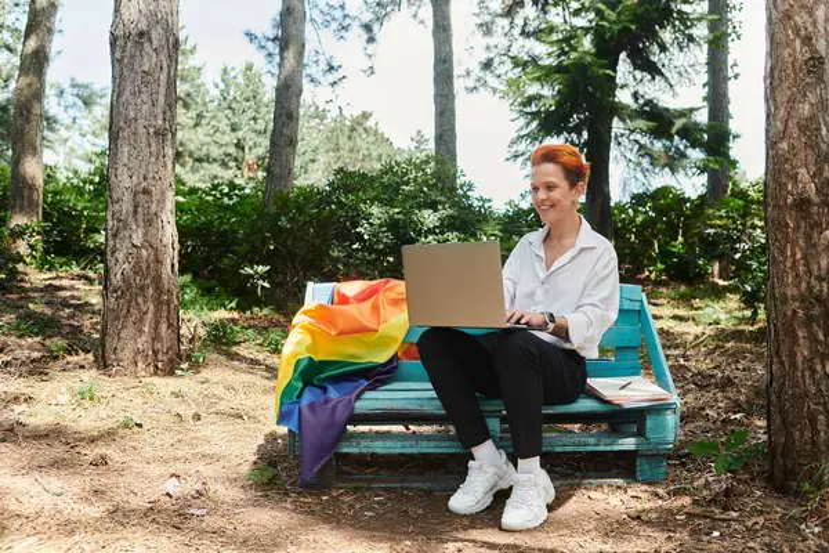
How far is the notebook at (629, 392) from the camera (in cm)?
335.9
